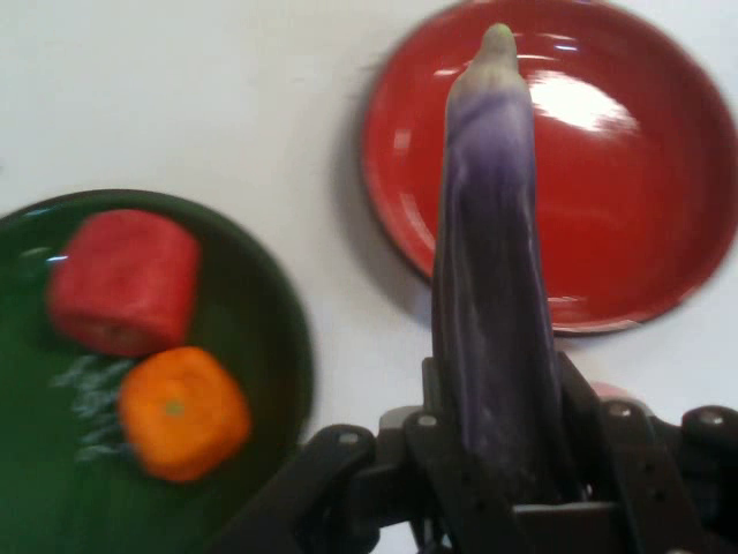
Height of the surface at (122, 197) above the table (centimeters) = 3.2
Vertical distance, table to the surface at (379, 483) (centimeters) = 25.7
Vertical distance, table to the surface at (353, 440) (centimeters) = 25.6
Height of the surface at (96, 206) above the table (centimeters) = 2.9
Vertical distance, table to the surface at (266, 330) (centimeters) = 1.6
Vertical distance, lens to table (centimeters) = 39.2
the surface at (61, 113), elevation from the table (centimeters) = 0.0
